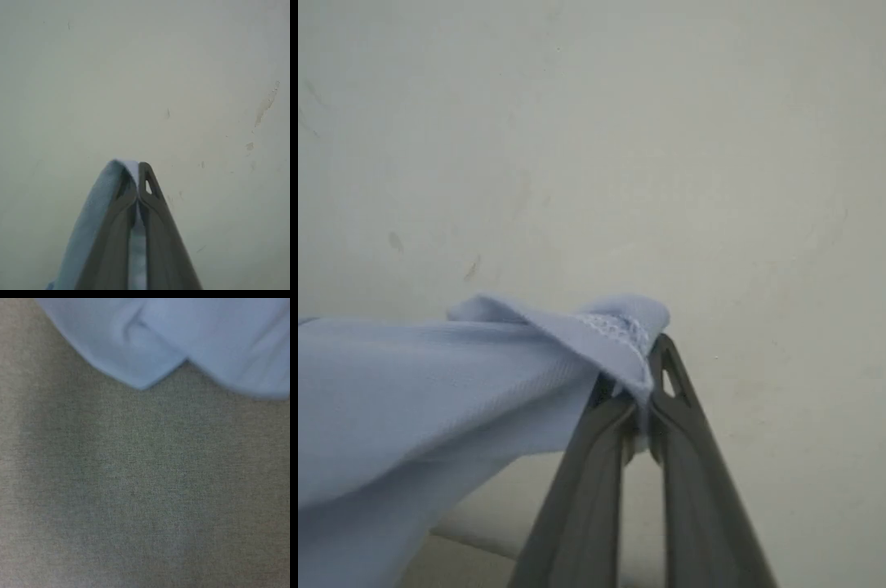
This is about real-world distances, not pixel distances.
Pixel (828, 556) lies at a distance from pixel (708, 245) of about 0.446 metres.
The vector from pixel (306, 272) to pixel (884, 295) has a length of 0.481 metres.
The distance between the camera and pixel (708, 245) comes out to 0.300 metres.
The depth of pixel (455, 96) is 0.281 metres.
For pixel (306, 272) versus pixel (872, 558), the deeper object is pixel (872, 558).
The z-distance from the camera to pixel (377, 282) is 0.361 metres.
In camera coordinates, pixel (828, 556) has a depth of 0.460 metres.
